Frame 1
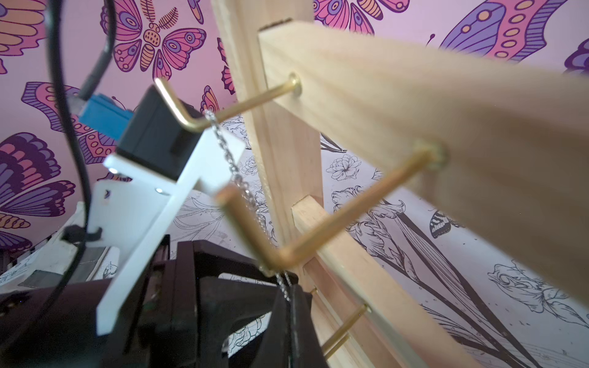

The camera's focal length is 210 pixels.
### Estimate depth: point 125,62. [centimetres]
44.3

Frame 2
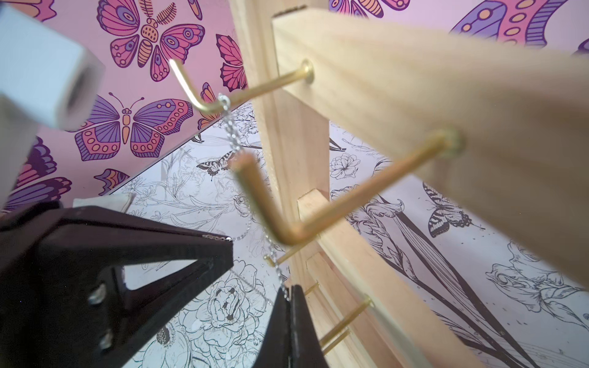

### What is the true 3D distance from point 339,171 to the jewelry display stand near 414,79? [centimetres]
34.3

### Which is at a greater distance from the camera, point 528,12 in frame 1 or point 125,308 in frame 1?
point 528,12 in frame 1

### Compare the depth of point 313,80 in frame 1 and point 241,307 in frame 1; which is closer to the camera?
point 313,80 in frame 1

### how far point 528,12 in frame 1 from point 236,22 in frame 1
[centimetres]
42.0

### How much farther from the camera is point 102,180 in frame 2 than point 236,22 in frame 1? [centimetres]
42.4

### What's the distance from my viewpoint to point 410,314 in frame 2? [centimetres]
8.8

